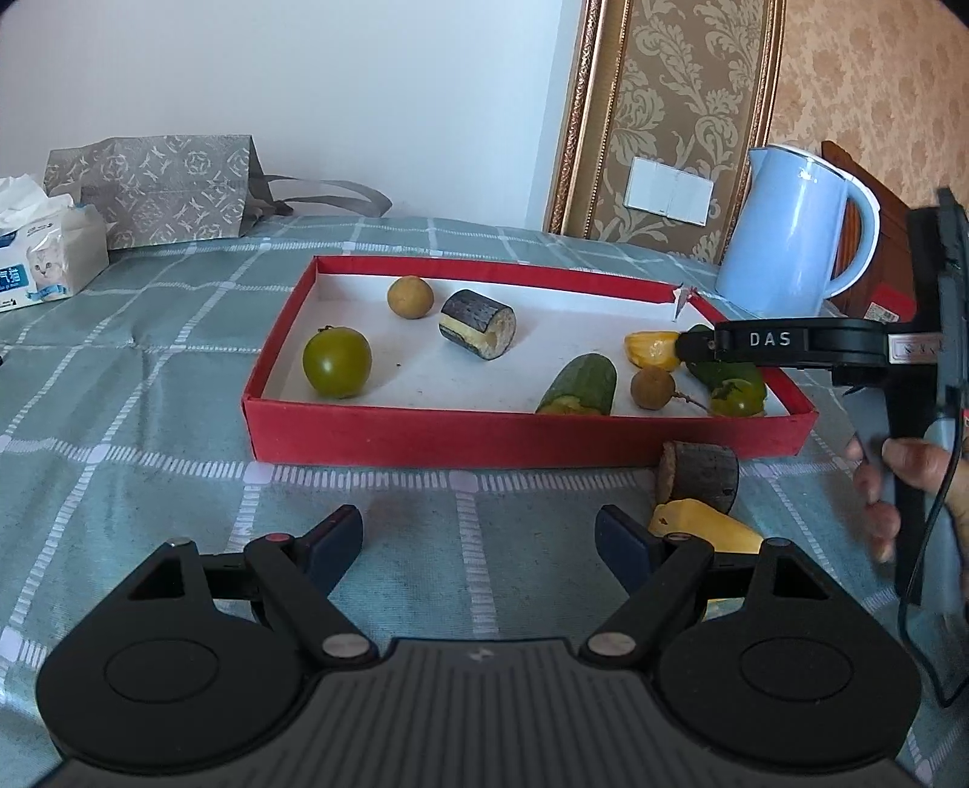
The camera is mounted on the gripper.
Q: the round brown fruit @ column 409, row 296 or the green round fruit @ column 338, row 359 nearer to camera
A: The green round fruit is nearer the lens.
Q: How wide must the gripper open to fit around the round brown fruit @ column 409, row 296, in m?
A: That'd be about 0.031 m.
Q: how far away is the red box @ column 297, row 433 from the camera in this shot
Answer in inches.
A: It's 6.7 in away.
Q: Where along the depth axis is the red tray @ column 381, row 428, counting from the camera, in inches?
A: 6.9 in from the camera.
